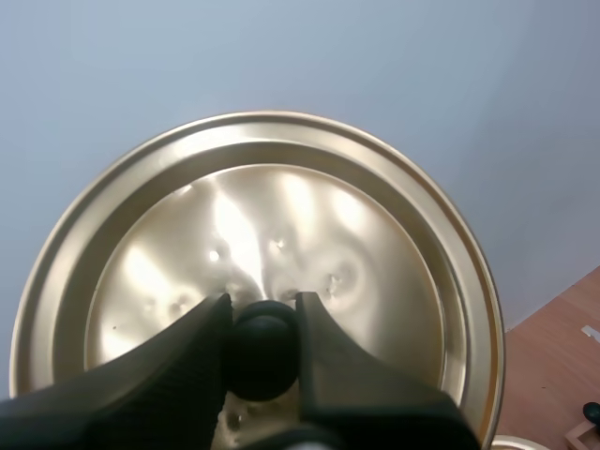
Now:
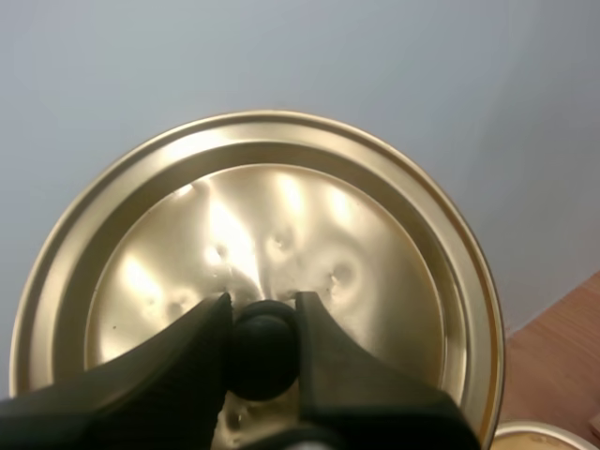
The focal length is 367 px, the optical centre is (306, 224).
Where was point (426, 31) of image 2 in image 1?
[417, 33]
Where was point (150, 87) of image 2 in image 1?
[124, 76]
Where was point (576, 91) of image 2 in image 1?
[563, 103]
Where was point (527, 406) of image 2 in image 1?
[505, 419]
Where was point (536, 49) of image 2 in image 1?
[526, 58]
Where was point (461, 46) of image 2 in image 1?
[452, 51]
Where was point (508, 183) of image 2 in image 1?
[494, 192]
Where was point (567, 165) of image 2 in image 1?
[552, 177]
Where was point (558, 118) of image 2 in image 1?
[545, 129]
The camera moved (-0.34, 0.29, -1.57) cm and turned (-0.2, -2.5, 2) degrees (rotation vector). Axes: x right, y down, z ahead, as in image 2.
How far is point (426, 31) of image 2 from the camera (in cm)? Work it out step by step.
Match in image 1: (417, 33)
Lens distortion: small
Without the rotation = (417, 33) rotated by (0.2, 2.5, -2) degrees = (428, 25)
Disparity in y = 25 − 31 = -6 px, too small to triangulate
Depth by eye ≈ 35.8 cm
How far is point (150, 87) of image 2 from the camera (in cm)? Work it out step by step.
Match in image 1: (124, 76)
Lens distortion: small
Without the rotation = (124, 76) rotated by (0.2, 2.5, -2) degrees = (138, 84)
Disparity in x = 138 − 150 = -12 px
Pixels from centre = 138 − 306 = -168 px
Depth = (focal length × move right − pixels from centre × move ahead) ÷ disparity = (367 × (-0.34) − (-168) × (-1.57)) ÷ (-12) = (-124.78 − 263.76) ÷ (-12) = -388.54 ÷ (-12) = 32.4 cm
